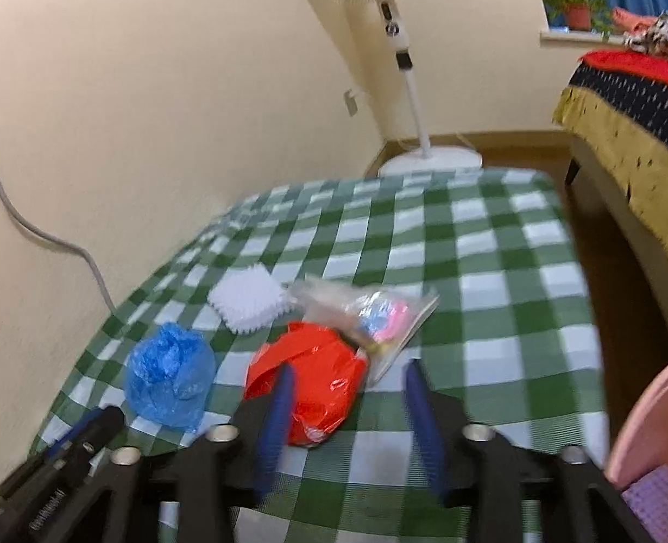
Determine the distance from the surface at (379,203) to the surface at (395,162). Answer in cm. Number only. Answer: 95.6
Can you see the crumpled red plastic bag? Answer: Yes.
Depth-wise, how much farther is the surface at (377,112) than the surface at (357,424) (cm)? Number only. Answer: 112.8
